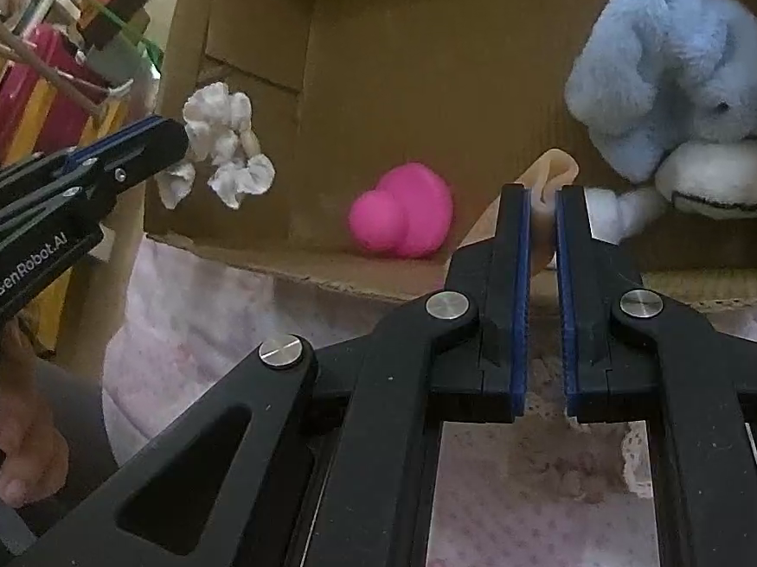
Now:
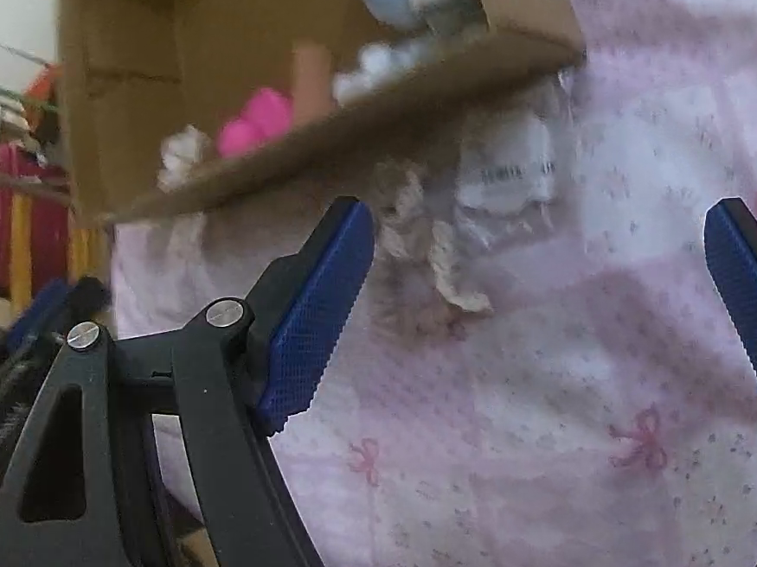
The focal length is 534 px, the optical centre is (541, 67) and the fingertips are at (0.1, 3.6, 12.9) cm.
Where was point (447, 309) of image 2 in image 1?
[598, 479]
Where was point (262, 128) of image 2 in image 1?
[410, 217]
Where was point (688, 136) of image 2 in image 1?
out of view
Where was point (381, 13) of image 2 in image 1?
[616, 162]
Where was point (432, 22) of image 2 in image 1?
[683, 203]
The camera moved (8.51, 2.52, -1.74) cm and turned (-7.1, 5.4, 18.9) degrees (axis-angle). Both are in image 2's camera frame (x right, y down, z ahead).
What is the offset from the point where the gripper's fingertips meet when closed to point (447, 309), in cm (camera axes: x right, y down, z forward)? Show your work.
Same point in image 1: (598, 479)
Lens distortion: too large to triangulate
Depth ~ 18.6 cm
Right of the camera ~ -3.6 cm
Down from the camera ~ 9.2 cm
Offset = (right, down, depth) - fingertips = (-3.6, 9.2, 18.6) - (0.1, 3.6, 12.9) = (-3.7, 5.6, 5.7) cm
Between the fingers? no
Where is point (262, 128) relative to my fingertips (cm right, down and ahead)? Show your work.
Same point in image 1: (410, 217)
Lens distortion: too large to triangulate
Depth ~ 25.3 cm
Right of the camera ~ -14.8 cm
Down from the camera ~ 3.2 cm
Offset = (right, down, depth) - fingertips = (-14.8, 3.2, 25.3) - (0.1, 3.6, 12.9) = (-14.9, -0.4, 12.4) cm
Between the fingers? no
